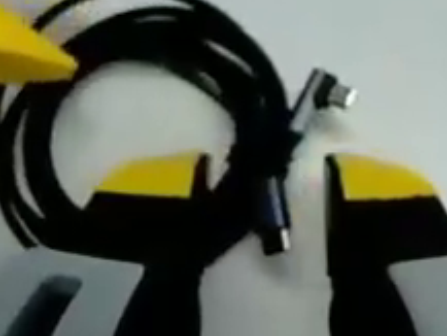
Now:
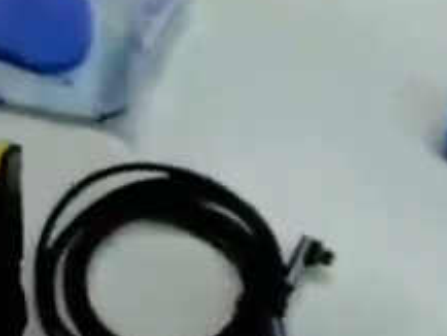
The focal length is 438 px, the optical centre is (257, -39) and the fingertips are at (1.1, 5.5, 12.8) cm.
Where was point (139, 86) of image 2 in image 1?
out of view
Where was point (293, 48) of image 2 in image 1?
out of view
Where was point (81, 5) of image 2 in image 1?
out of view
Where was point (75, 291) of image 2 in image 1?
[37, 157]
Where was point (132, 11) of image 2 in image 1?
out of view
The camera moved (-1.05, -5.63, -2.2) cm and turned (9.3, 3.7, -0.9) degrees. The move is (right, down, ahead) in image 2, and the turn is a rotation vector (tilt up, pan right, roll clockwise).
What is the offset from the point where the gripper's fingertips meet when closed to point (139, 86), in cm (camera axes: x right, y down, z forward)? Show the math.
Same point in image 1: out of view, so can't triangulate
Estimated depth ≈ 24.1 cm
Right of the camera ≈ -6.9 cm
Down from the camera ≈ 7.3 cm
Offset = (right, down, depth) - fingertips = (-6.9, 7.3, 24.1) - (1.1, 5.5, 12.8) = (-8.0, 1.8, 11.3) cm
Would closing now pinch that exact spot? no
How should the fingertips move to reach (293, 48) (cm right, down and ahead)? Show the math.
Same point in image 1: out of view, so can't triangulate
Estimated depth ≈ 26.5 cm
Right of the camera = (x - centre x) × depth / focal length = (293 - 257) × 26.5 / 438 = 2.2 cm
Down from the camera = (y - centre y) × depth / focal length = (48 - (-39)) × 26.5 / 438 = 5.3 cm
Offset = (right, down, depth) - fingertips = (2.2, 5.3, 26.5) - (1.1, 5.5, 12.8) = (1.1, -0.2, 13.7) cm
Would closing now pinch that exact spot? no
